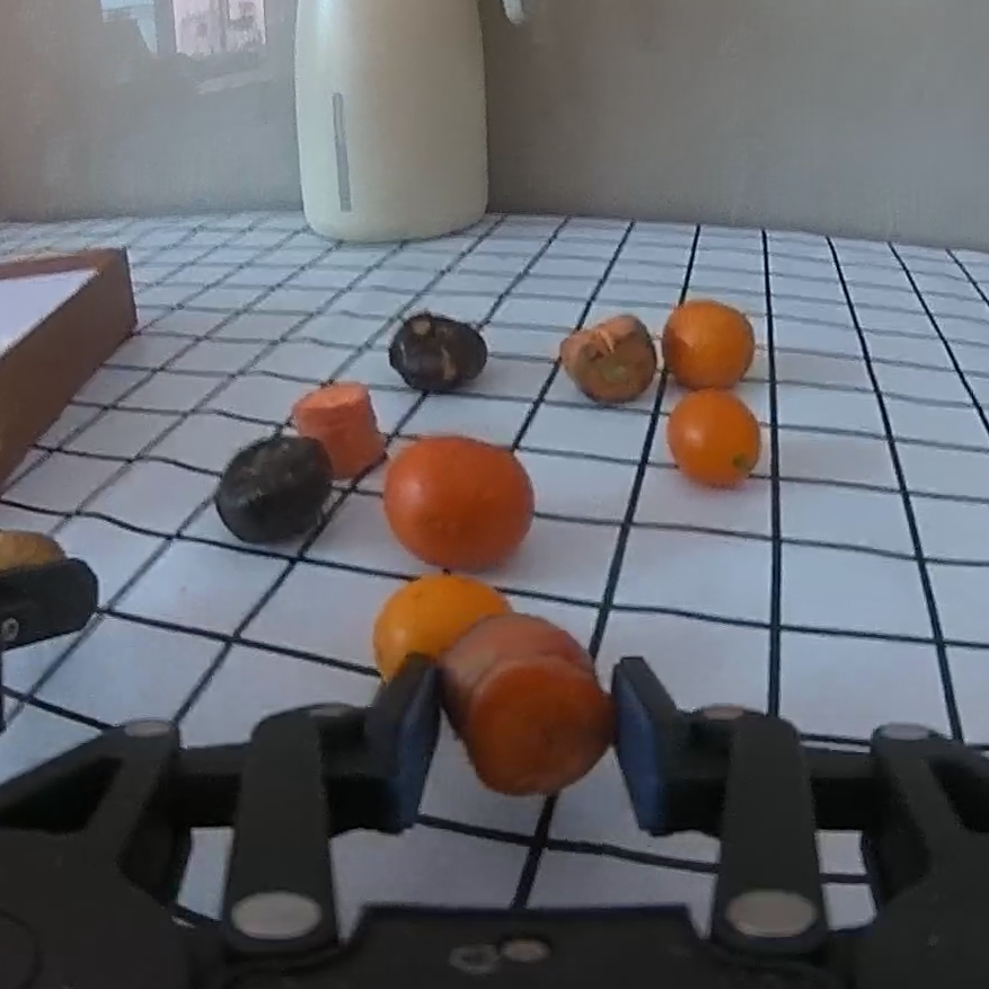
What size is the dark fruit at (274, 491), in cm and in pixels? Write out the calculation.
Real span ≈ 3.3 cm
Edges: (274, 436), (274, 541)
Span in the image = 541 − 436 = 105 px
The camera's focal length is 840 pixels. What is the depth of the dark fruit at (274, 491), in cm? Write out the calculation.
Distance = focal length × real span ÷ span in the image = 840 × 3.3 ÷ 105 = 26.4 cm
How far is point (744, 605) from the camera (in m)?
0.227
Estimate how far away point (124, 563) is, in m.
0.246
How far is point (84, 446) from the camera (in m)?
0.315
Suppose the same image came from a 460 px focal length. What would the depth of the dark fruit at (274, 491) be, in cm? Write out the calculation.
Distance = focal length × real span ÷ span in the image = 460 × 3.3 ÷ 105 = 14.5 cm
